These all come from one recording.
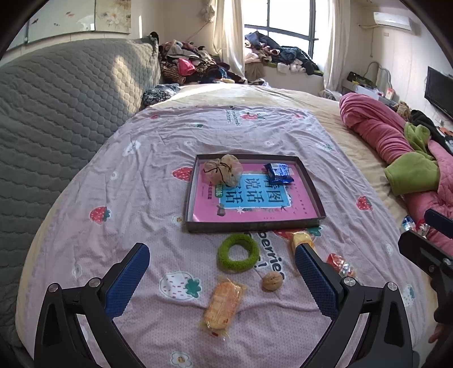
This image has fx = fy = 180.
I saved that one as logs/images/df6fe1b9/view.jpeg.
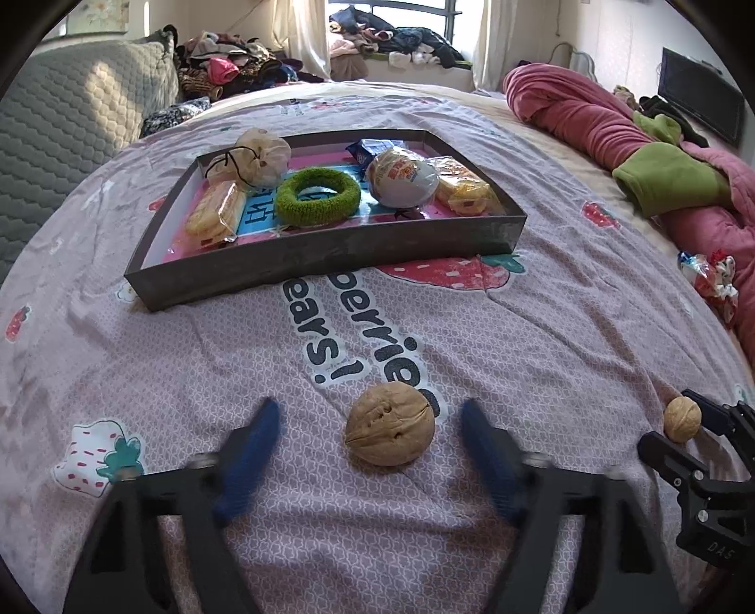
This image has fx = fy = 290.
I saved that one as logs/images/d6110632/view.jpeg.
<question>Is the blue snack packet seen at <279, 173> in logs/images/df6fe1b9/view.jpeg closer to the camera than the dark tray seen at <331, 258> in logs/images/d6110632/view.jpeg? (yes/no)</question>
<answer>no</answer>
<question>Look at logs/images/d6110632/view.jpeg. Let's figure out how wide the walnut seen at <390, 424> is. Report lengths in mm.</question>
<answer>approximately 33 millimeters</answer>
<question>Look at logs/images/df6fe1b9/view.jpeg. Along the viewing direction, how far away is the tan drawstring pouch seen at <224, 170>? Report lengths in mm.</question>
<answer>approximately 421 millimeters</answer>
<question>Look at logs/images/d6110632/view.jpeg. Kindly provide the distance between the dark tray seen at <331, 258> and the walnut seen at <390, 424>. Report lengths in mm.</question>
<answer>approximately 117 millimeters</answer>
